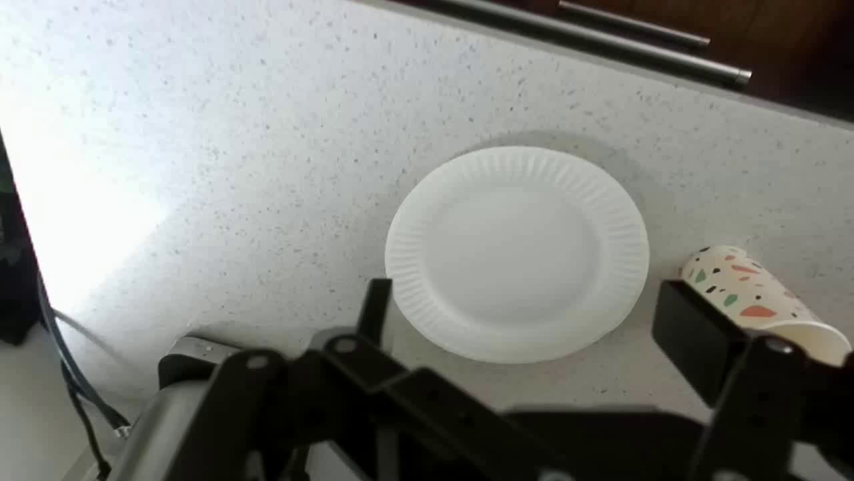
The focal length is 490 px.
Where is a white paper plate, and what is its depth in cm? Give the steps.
Position in the image: (517, 246)
Edge pixels: (385, 254), (648, 254)
Apparent size = 648 − 385 = 263 px
Real size ≈ 21.3 cm
Distance = focal length × real size ÷ apparent size = 490 × 21.3 ÷ 263 = 39.7 cm
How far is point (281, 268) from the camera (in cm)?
44.7
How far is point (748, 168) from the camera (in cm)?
35.4
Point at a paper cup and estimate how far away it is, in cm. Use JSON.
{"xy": [722, 272], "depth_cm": 36.3}
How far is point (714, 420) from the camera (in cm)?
8.5
